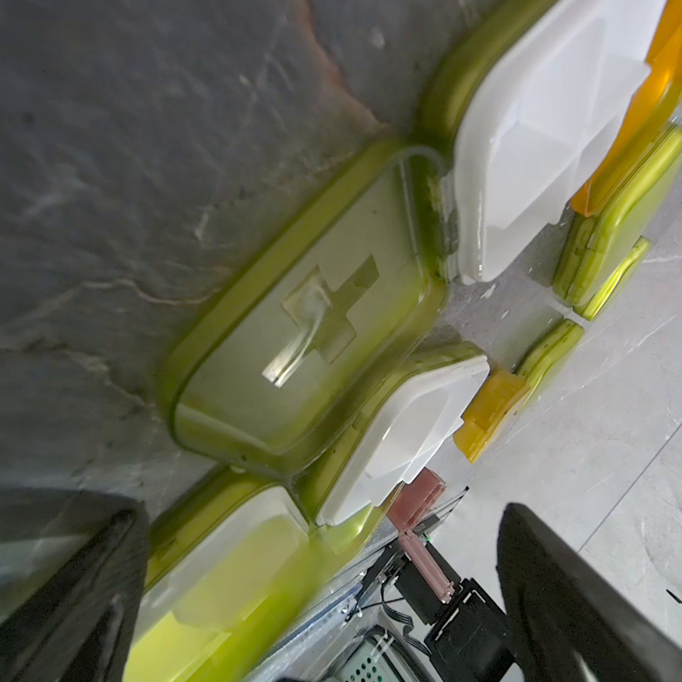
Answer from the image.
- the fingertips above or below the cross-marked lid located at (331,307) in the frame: below
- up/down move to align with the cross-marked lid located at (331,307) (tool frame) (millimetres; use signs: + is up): 42
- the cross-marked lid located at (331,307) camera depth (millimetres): 97
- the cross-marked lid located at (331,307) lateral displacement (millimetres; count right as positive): 3
